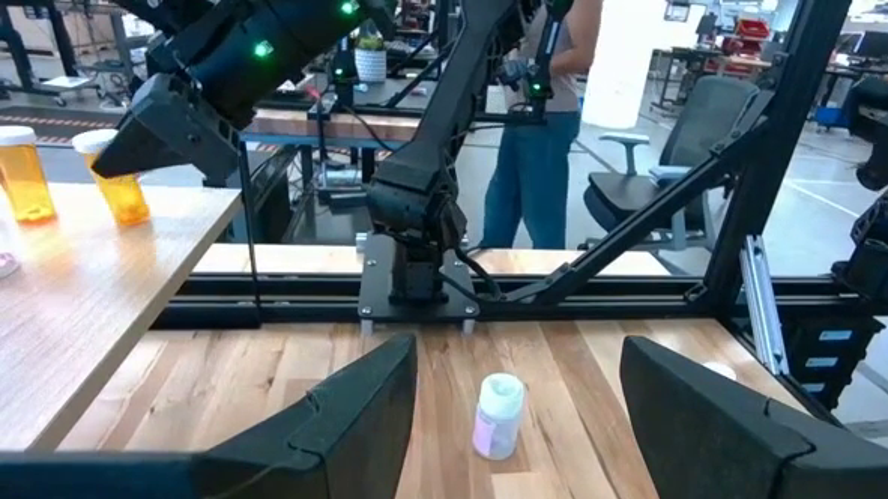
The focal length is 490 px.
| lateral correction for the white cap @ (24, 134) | left |
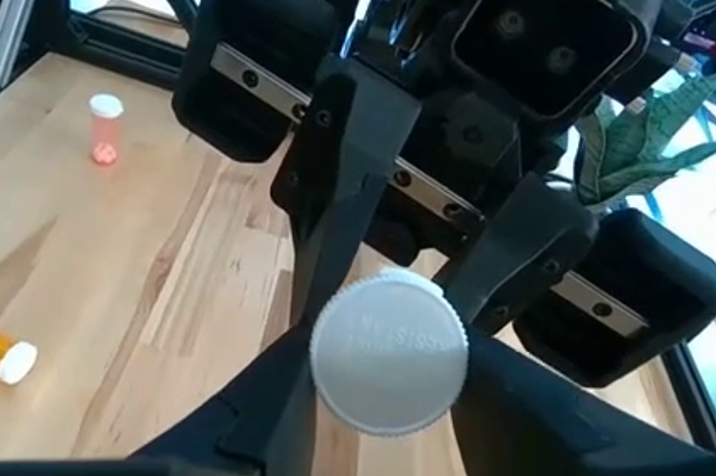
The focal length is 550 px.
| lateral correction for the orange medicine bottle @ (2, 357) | left |
